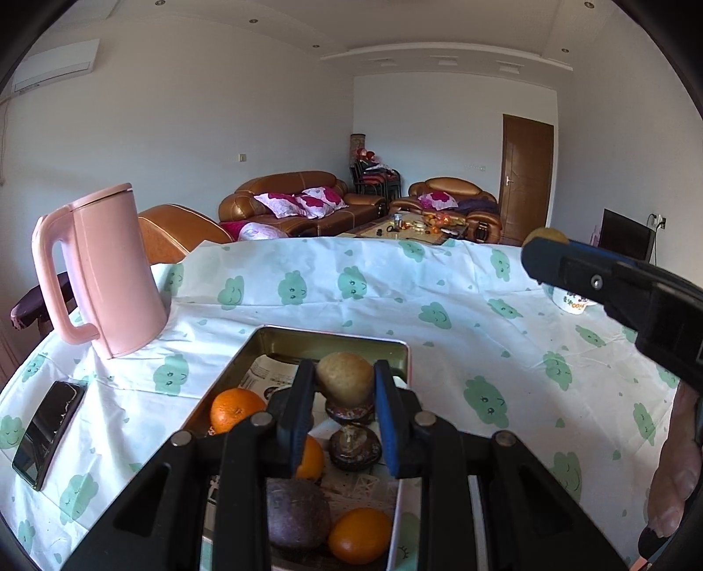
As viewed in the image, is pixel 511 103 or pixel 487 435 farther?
pixel 511 103

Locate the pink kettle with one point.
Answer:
[110,272]

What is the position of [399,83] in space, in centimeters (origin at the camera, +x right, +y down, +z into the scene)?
(93.7, -366.7, 337.3)

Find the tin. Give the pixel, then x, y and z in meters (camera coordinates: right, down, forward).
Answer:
(334, 341), at (-0.009, 0.038, 0.251)

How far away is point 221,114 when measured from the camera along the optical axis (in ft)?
6.70

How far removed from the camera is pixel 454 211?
124.69 inches

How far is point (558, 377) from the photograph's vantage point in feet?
0.74

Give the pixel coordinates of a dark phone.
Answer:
(48, 433)

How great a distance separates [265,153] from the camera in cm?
271.0

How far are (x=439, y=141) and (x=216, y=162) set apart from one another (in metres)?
3.33

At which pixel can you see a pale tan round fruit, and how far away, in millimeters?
(345, 376), 105 millimeters

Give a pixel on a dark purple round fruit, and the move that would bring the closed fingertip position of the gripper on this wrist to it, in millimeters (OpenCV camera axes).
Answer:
[297,514], offset (-24, 74, -27)

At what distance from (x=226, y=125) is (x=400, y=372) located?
116.44 inches

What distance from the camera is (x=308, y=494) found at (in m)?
0.12

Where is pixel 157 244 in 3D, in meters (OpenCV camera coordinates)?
(-0.904, -0.272, 1.051)

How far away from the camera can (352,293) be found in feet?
1.33

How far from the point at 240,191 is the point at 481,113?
375.1 cm

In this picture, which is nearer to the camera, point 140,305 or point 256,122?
point 140,305

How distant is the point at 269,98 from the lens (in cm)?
246.0

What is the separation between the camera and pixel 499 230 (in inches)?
114.69

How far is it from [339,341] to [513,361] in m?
0.21

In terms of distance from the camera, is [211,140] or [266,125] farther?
[266,125]
